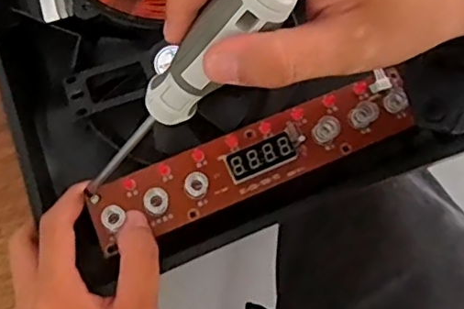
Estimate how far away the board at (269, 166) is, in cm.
33.5
